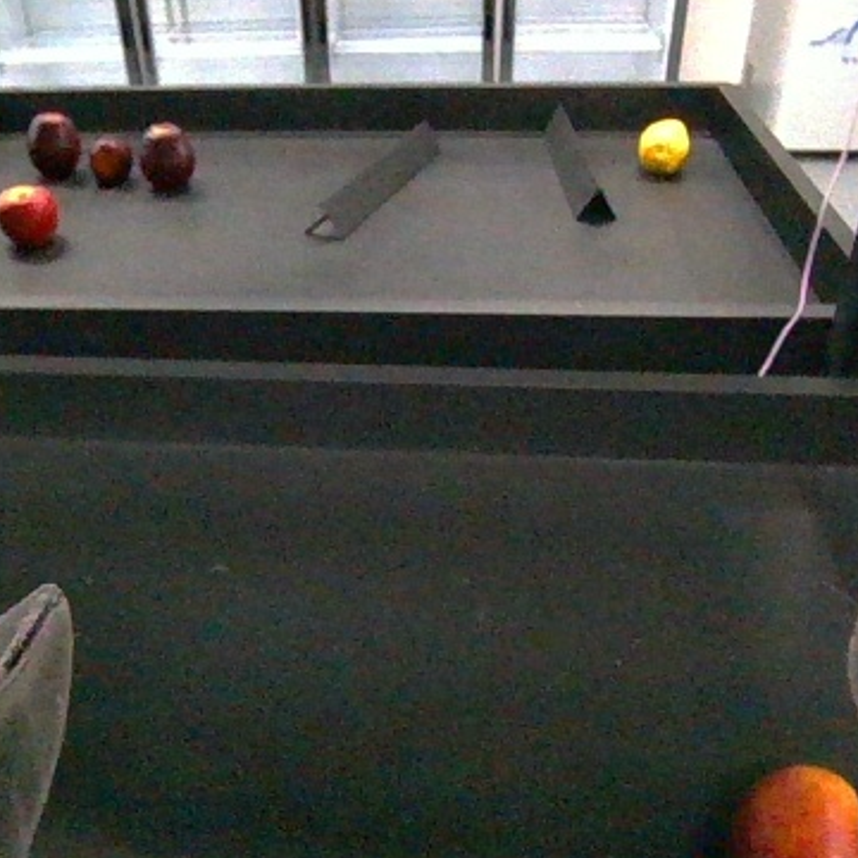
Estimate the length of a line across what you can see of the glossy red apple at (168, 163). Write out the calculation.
Real size ≈ 9.1 cm
Edge pixels: (168, 122), (168, 191)
Size in the image = 191 - 122 = 69 px
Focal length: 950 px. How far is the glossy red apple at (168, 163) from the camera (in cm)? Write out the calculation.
Distance from the camera = focal length · real size / size in the image = 950 · 9.1 / 69 = 125.3 cm
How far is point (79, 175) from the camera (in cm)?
135.0
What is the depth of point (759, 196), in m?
1.22
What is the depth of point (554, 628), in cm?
64.0
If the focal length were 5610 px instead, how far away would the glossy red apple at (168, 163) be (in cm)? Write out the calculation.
Distance from the camera = focal length · real size / size in the image = 5610 · 9.1 / 69 = 739.9 cm
